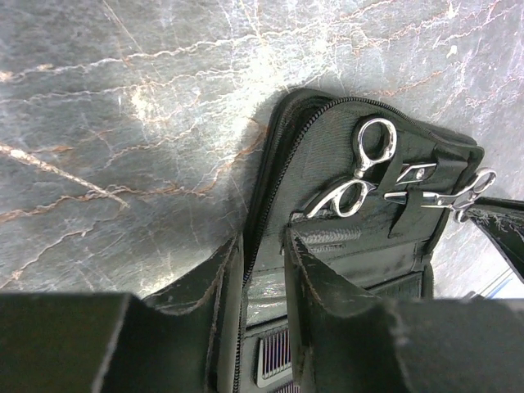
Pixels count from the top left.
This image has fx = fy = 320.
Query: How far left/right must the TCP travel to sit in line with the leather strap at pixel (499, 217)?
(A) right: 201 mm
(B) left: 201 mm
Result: (A)
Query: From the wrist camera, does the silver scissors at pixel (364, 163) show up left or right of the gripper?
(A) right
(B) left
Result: (A)
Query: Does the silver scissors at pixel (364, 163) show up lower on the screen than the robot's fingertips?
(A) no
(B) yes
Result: (A)
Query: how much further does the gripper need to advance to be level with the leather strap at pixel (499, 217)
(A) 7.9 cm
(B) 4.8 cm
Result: (A)
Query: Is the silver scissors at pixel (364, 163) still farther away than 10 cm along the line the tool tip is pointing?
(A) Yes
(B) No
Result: (B)
